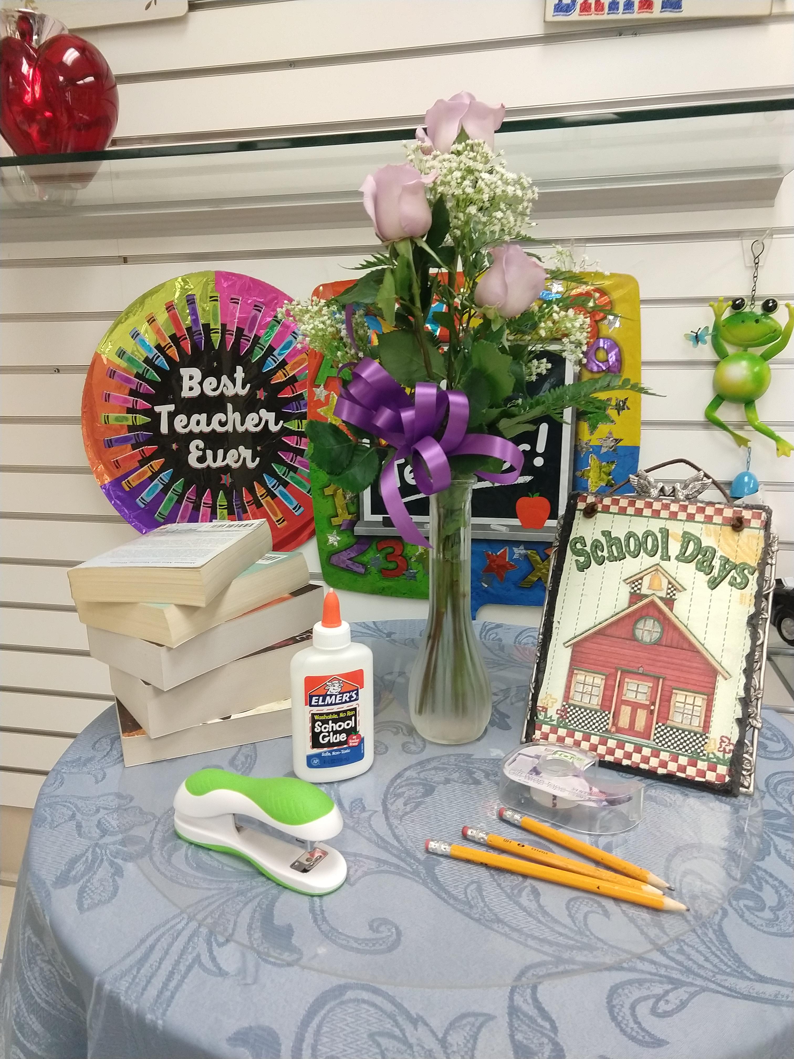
which nearer the yellow pencil near column 554, row 875 vs the elmer's glue bottle near column 330, row 703: The yellow pencil
straight-line distance the purple satin bow near column 418, row 437 to the yellow pencil near column 554, row 875: 33.1 centimeters
max-extent winner the clear glass bud vase near column 450, row 631 vs the purple satin bow near column 418, row 437: The clear glass bud vase
gripper opening for the elmer's glue bottle near column 330, row 703: 6.2 centimeters
